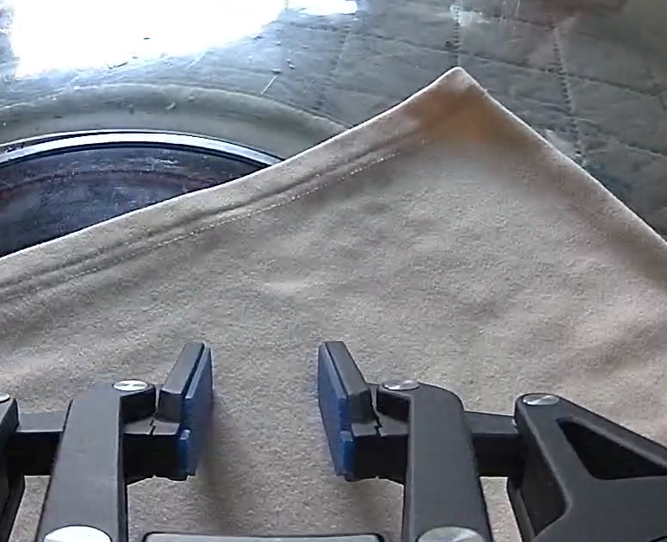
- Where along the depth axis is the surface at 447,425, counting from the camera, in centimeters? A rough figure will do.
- 10 cm.
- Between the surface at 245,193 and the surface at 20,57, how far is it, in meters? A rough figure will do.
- 0.16 m.
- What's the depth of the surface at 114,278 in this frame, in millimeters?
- 192 mm.
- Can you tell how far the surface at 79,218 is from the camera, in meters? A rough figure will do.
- 0.21 m.
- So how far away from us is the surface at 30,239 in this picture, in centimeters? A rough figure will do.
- 20 cm.
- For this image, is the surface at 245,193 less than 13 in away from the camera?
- Yep.
